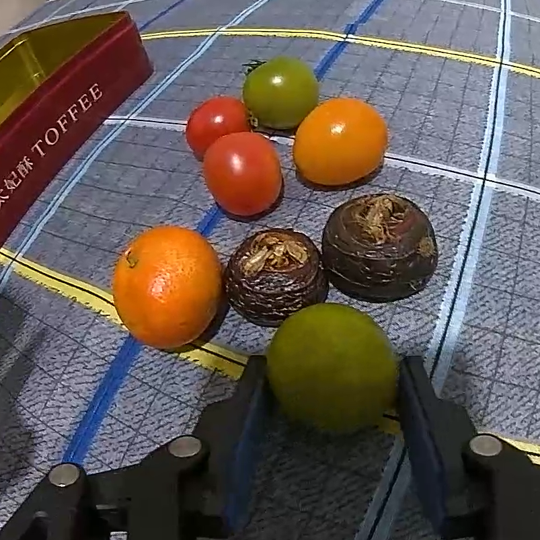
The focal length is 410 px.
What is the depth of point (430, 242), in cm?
13.4
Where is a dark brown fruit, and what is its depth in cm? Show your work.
Pixel: (378, 243)
Endpoints: (321, 247), (436, 247)
Size in pixels = 436 - 321 = 115 px
Real size ~ 3.8 cm
Distance from the camera = focal length * real size / size in pixels = 410 * 3.8 / 115 = 13.5 cm
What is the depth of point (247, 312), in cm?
13.2
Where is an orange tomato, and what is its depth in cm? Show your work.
Pixel: (341, 140)
Endpoints: (294, 141), (387, 141)
Size in pixels = 387 - 294 = 93 px
Real size ~ 3.7 cm
Distance from the camera = focal length * real size / size in pixels = 410 * 3.7 / 93 = 16.3 cm
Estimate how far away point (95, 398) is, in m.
0.127
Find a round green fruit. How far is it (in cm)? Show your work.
Pixel: (333, 364)
Endpoints: (267, 367), (397, 367)
Size in pixels = 397 - 267 = 130 px
Real size ~ 3.4 cm
Distance from the camera = focal length * real size / size in pixels = 410 * 3.4 / 130 = 10.7 cm
